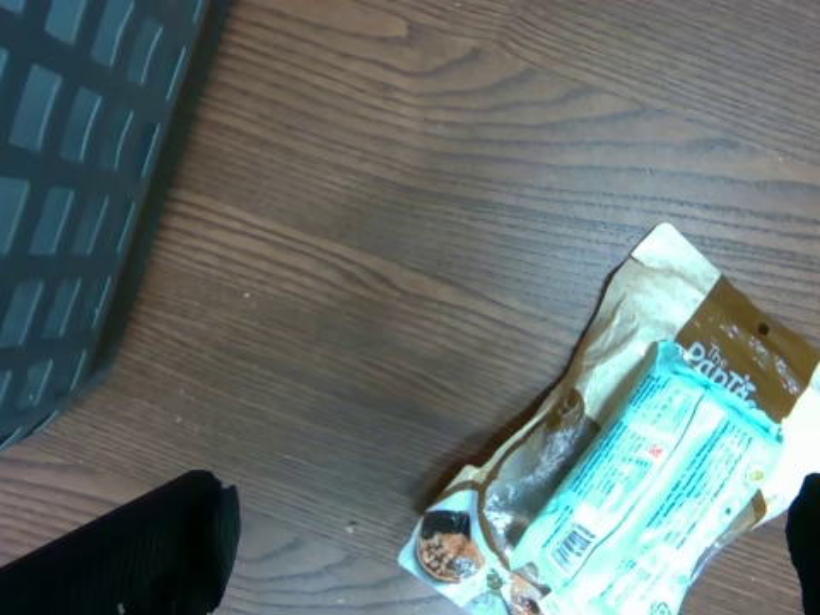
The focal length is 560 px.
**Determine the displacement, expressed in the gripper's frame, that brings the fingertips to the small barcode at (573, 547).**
Move the gripper 3.7 cm to the right, 13.9 cm down and 11.0 cm forward.

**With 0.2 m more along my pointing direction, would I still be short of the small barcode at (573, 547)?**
no

